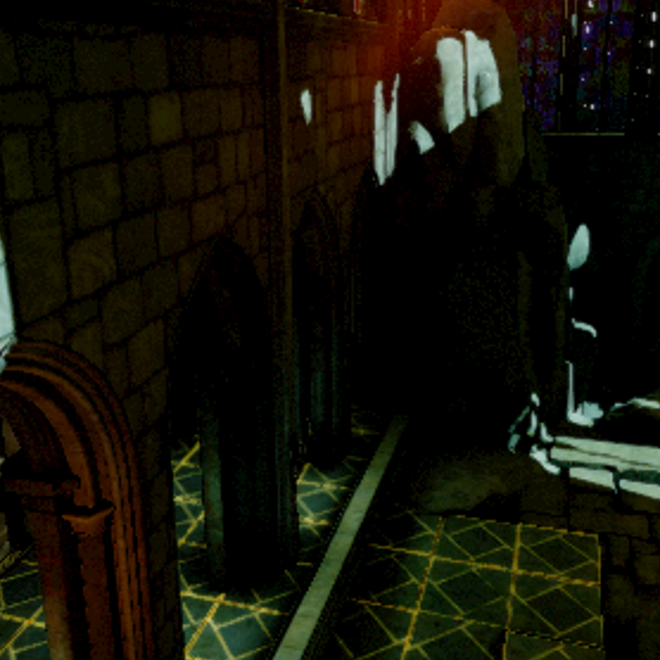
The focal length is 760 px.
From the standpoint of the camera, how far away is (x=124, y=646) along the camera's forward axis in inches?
272

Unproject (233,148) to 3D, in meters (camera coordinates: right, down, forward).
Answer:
(-0.97, -1.88, 7.59)

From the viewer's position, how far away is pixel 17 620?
953cm

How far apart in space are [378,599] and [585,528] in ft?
11.8

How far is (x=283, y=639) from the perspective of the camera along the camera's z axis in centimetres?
896

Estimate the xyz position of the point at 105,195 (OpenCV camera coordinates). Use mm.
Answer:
(-1644, -1012, 5547)

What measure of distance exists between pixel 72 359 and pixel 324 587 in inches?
217

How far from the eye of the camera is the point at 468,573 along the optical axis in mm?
10679

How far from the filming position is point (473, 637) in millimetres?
9535

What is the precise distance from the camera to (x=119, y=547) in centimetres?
651

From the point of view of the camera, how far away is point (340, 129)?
36.3 ft

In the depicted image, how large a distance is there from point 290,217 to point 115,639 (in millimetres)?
4981

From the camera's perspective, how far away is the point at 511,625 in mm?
9756

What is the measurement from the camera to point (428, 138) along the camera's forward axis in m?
13.8

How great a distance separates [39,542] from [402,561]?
5.81m

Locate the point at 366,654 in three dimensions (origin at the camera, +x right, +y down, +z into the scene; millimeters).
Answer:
(449, 3760, 9355)

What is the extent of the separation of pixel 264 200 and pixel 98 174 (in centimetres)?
322
